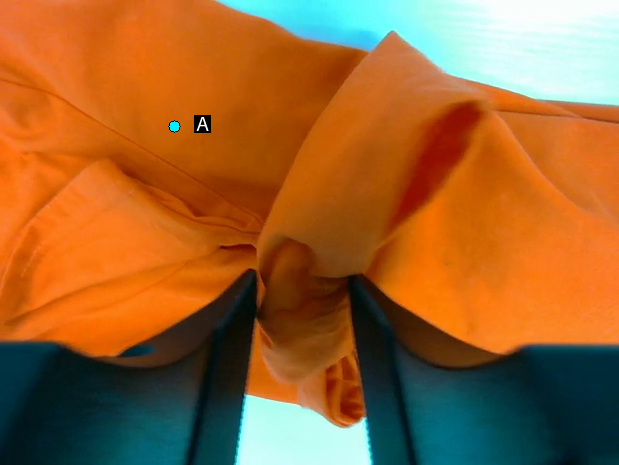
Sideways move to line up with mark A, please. left 57 millimetres
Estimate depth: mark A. 169 millimetres
